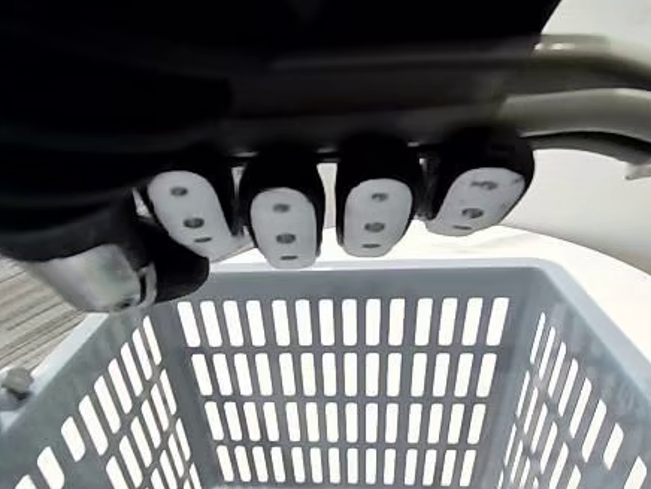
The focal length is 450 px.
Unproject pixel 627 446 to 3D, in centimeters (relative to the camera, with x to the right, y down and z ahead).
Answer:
(9.0, 6.0, 14.0)

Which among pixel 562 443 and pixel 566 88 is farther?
pixel 562 443

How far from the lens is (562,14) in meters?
0.416

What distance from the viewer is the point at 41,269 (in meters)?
0.075

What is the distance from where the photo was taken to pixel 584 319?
0.185 m

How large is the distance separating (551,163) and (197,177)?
19.18 inches

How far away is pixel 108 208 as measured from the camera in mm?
68

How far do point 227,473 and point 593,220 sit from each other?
0.426 metres

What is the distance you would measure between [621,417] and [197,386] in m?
0.213

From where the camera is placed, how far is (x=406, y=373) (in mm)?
279

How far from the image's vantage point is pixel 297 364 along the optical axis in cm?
26.6

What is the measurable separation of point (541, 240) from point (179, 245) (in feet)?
1.670

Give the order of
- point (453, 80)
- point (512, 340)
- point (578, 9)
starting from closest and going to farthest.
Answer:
point (453, 80) < point (512, 340) < point (578, 9)

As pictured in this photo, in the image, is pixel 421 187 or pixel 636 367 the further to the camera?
pixel 636 367

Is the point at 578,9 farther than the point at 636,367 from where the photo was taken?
Yes

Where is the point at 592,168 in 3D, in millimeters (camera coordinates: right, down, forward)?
(256, -73, 462)

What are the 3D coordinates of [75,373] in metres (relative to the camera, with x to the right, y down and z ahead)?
(-0.104, 0.053, 0.179)

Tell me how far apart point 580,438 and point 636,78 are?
0.155m

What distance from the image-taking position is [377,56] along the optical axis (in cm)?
6.1

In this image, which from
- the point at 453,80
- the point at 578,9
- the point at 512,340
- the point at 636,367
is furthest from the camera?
the point at 578,9

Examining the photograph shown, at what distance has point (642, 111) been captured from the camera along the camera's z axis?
0.071m

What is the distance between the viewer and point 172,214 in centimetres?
7.8

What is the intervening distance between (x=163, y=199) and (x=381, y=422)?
0.261m
